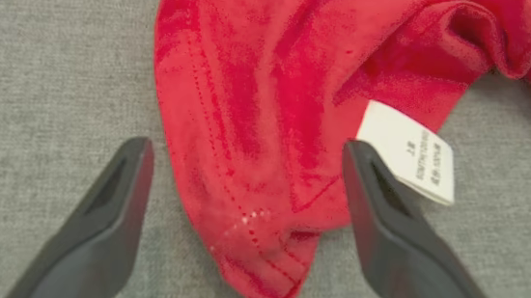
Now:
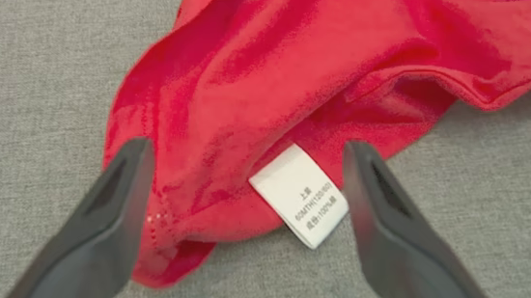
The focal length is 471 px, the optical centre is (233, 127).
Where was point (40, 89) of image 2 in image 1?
out of view
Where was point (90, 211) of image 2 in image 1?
on the gripper
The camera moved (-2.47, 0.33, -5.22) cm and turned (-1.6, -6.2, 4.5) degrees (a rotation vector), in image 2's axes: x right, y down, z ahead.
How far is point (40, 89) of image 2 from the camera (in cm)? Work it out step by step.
Same point in image 1: out of view, so can't triangulate
Depth by eye ≈ 20.7 cm
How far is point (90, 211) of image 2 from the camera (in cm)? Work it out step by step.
Same point in image 1: it moves with the camera, so can't triangulate
Depth by eye ≈ 8.3 cm
